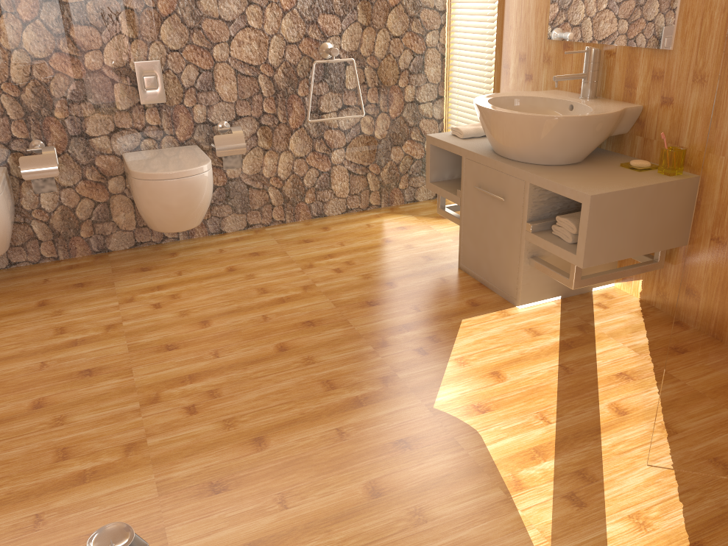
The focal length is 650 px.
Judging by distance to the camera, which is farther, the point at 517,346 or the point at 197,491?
the point at 517,346

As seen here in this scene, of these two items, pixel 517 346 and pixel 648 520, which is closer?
pixel 648 520

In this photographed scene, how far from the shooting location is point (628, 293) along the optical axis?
9.13 feet

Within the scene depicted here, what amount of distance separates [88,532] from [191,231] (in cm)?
208

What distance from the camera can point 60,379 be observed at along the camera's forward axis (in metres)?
2.27

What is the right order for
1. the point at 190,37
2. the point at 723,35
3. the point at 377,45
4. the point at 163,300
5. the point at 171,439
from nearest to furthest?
the point at 171,439
the point at 723,35
the point at 163,300
the point at 190,37
the point at 377,45

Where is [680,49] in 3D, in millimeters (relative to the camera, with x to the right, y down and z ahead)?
(1126, -795, 2332)

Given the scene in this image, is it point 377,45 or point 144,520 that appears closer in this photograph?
point 144,520

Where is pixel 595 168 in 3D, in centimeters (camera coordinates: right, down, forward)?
(88, -40, 249)

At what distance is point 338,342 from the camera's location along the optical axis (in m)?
2.46

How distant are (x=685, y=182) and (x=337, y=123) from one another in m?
1.89

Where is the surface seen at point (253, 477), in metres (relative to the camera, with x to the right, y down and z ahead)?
(-0.30, 0.56, 1.79)

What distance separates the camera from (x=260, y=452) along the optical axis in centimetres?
189

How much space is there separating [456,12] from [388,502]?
2.82 m

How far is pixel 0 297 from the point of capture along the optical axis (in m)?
2.91

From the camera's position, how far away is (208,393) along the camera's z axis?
2171 millimetres

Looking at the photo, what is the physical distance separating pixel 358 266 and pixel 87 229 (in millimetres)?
1384

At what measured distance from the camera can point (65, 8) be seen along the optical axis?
2.90 m

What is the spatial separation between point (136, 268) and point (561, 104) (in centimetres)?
210

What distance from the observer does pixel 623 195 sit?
2.23 meters

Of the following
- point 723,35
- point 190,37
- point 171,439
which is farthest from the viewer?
point 190,37

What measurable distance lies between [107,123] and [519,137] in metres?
1.95

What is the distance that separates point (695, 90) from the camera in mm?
2304
